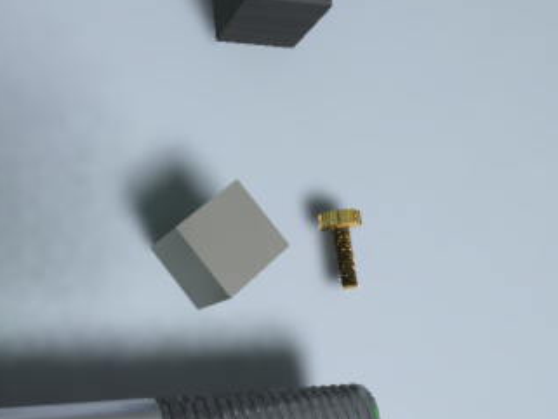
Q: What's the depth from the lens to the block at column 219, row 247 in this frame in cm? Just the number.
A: 18.1
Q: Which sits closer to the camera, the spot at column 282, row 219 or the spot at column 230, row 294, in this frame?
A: spot at column 230, row 294
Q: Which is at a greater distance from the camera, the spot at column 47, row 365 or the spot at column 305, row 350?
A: spot at column 305, row 350
